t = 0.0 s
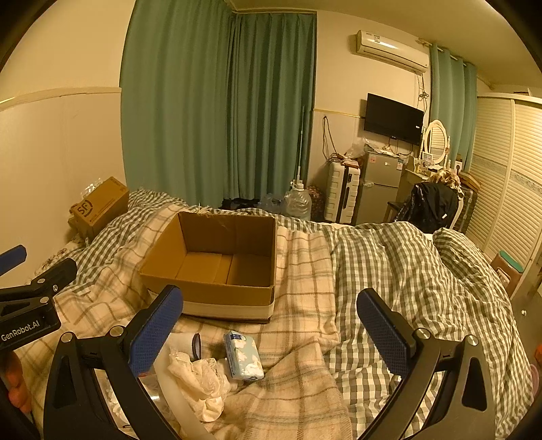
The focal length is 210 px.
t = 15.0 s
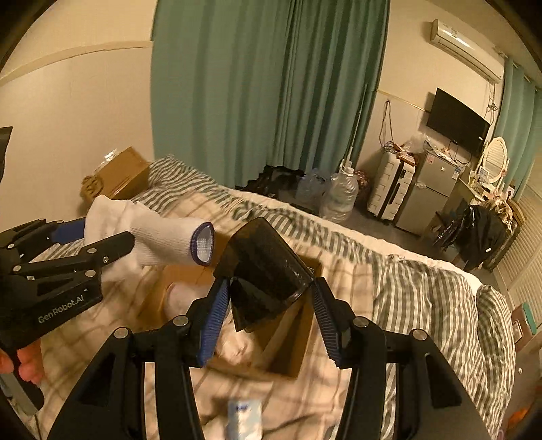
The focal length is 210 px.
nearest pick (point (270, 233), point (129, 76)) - Point (270, 233)
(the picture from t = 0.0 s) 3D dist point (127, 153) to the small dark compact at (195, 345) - 97.6 cm
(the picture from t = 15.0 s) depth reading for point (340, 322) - 7.6 cm
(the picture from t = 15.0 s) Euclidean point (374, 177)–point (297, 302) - 195.0 cm
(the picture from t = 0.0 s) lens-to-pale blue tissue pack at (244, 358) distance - 23.8 cm
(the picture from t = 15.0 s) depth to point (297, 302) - 36.1 cm
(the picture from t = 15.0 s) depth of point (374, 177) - 190.4 cm
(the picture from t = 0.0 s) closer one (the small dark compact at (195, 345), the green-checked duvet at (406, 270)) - The small dark compact
